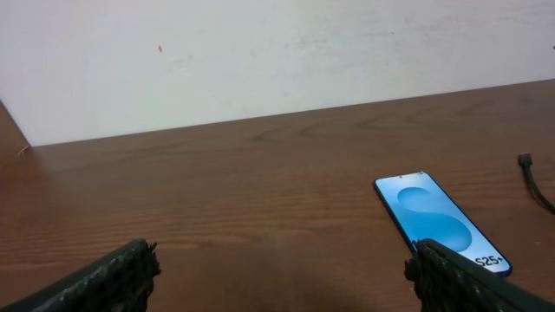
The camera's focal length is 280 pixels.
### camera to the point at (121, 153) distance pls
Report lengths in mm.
546 mm

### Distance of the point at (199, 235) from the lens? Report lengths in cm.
33.9 cm

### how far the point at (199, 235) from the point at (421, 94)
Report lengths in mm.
548 mm

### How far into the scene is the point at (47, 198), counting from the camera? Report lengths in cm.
44.2 cm

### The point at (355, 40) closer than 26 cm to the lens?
No

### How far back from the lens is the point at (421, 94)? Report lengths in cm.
62.1 cm

